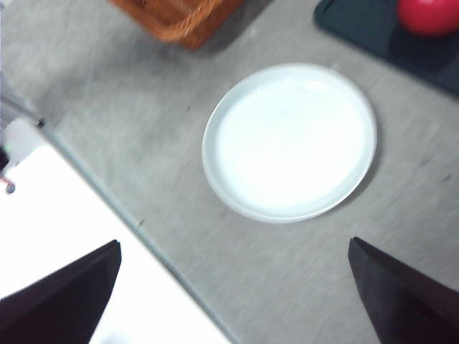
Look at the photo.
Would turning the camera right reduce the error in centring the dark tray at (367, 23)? yes
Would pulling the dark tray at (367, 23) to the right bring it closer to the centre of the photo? no
